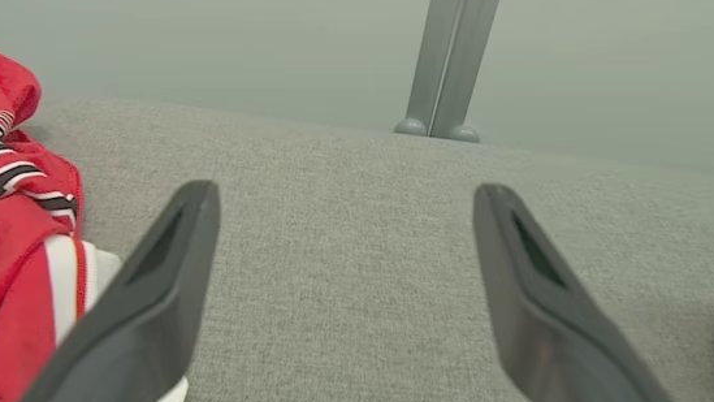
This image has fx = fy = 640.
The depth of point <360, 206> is 0.36 m.
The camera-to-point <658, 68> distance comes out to 0.75 m.
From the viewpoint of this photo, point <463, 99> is 0.77 m away.
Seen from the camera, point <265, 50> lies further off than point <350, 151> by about 0.30 m.
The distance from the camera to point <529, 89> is 0.76 m.
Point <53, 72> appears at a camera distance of 0.73 m.
